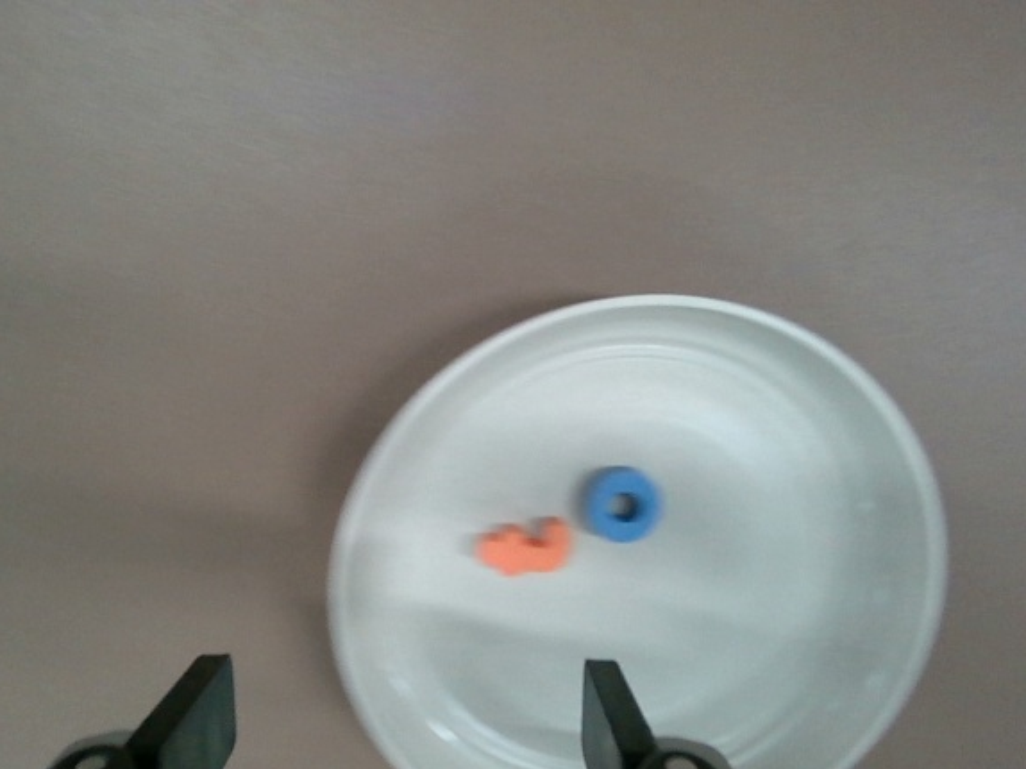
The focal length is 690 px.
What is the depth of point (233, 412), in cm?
23.5
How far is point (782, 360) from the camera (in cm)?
21.6
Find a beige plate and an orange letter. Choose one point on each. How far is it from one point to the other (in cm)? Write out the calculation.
Beige plate: at (778, 410), depth ~ 22.6 cm
Orange letter: at (522, 551), depth ~ 23.7 cm
Offset across the image ~ 9.6 cm
Depth offset = 23.7 - 22.6 = 1.1 cm
Total distance = sqrt(offset across the image**2 + depth offset**2) = sqrt(9.6**2 + 1.1**2) = 9.7 cm
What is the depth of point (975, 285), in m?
0.229
